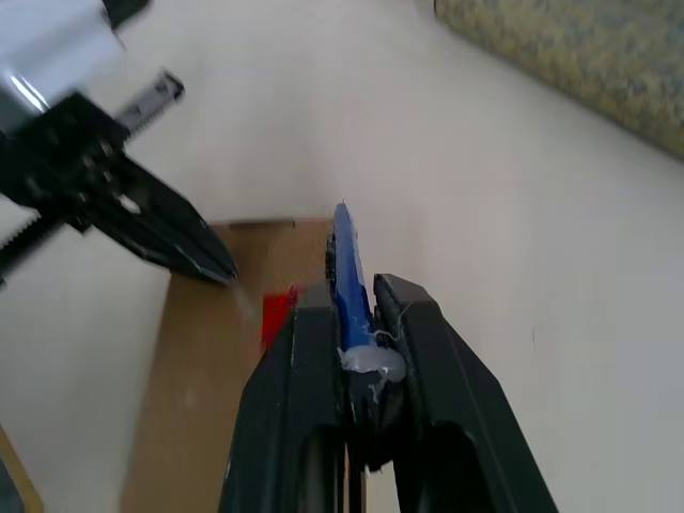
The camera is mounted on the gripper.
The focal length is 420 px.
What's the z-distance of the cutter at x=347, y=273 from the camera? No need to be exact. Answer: 93mm
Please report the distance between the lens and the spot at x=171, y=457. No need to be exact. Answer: 171mm
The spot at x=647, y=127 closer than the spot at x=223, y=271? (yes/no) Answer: no
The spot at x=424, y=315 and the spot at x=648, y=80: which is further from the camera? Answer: the spot at x=648, y=80
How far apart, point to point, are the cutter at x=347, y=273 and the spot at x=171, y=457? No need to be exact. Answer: 131mm
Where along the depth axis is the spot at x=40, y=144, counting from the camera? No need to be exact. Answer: 163mm
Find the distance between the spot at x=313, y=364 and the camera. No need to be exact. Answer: 63mm
